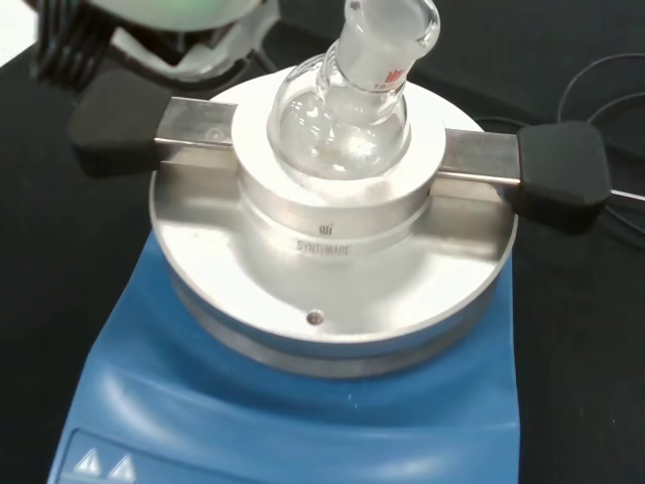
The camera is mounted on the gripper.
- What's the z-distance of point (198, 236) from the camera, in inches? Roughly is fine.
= 9
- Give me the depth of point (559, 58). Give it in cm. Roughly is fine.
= 46
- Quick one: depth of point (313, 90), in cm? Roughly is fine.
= 21
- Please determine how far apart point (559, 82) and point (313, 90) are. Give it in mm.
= 297
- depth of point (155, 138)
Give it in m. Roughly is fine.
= 0.23
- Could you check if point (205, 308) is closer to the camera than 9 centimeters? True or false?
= false
